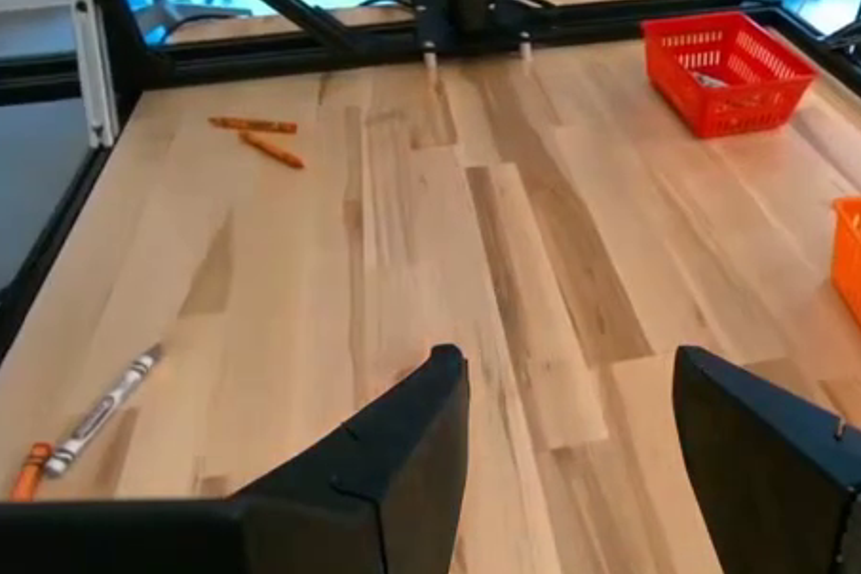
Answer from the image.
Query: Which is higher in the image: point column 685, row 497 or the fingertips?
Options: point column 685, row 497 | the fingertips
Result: the fingertips
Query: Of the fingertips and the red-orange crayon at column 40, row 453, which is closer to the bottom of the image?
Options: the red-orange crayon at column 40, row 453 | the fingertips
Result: the red-orange crayon at column 40, row 453
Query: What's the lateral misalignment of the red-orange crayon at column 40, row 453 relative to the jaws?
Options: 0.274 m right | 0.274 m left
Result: 0.274 m left
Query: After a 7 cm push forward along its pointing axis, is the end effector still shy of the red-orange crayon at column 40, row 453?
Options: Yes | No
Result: Yes
